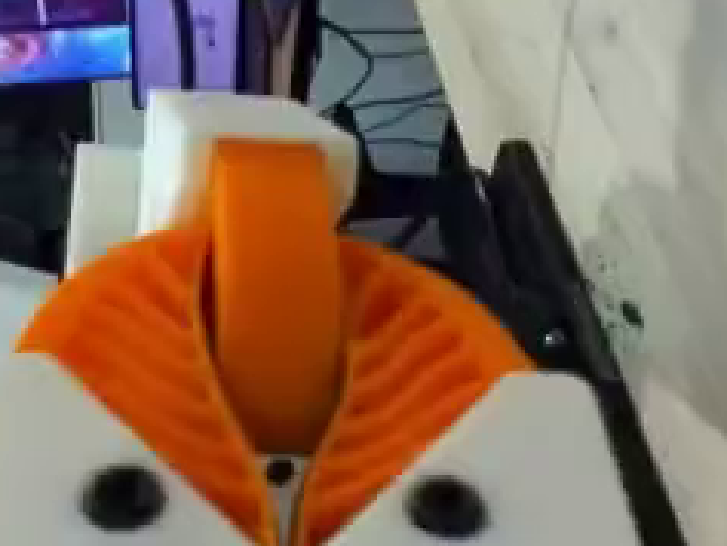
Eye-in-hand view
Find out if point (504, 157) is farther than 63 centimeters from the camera no
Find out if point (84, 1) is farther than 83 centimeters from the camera yes
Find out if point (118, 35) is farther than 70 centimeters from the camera yes
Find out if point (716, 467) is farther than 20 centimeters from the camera yes
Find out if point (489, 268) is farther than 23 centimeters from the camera yes
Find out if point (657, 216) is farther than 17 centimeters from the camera yes
